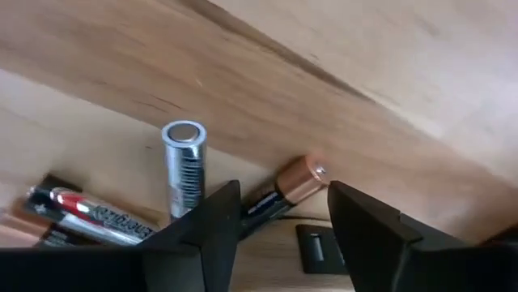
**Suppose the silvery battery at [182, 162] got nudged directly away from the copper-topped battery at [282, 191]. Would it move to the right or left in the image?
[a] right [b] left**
b

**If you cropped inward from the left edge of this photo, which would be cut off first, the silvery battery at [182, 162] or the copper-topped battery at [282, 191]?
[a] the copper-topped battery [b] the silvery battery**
b

